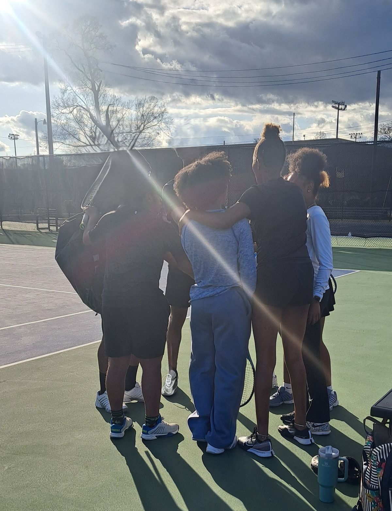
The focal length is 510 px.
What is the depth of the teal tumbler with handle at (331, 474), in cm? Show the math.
Opposite edges: (331, 446), (329, 503)
Real size ≈ 27.1 cm
Size in the image = √((331 - 329)² + (503 - 446)²) = 57 px
Depth = focal length × real size / size in the image = 510 × 27.1 / 57 = 242.5 cm
